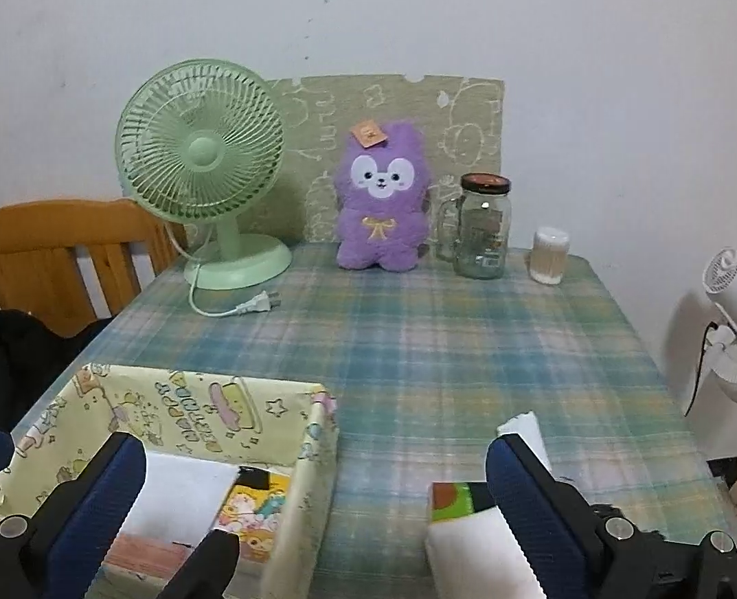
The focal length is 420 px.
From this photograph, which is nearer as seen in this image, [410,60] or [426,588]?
[426,588]

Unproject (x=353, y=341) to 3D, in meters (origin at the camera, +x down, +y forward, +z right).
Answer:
(0.047, 0.475, -0.017)

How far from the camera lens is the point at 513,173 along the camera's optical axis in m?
0.64

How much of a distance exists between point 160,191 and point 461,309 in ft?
1.33

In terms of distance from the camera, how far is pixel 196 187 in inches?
18.65

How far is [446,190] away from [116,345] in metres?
0.55

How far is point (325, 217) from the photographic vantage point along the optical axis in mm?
712

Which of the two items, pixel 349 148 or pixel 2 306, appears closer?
pixel 349 148

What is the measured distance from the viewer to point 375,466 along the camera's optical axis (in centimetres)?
32.5

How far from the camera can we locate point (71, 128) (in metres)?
0.63

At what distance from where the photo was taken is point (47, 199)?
71.0 cm

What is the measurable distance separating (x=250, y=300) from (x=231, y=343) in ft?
0.24

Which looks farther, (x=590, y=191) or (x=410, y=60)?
(x=590, y=191)

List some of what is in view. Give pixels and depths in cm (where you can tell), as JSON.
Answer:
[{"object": "folded white cloth", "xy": [483, 574], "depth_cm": 19.8}, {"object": "purple plush", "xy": [380, 210], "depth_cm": 58.9}, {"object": "cartoon tissue pack", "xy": [253, 509], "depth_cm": 24.9}, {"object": "white roll", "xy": [521, 430]}, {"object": "cartoon-print box", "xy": [312, 505], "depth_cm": 21.1}]

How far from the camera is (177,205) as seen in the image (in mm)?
488

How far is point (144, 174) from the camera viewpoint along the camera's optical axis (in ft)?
1.49

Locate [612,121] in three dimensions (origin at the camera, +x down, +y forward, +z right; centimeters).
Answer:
(-29.5, 57.4, 41.3)

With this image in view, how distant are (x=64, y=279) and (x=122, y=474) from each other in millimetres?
952
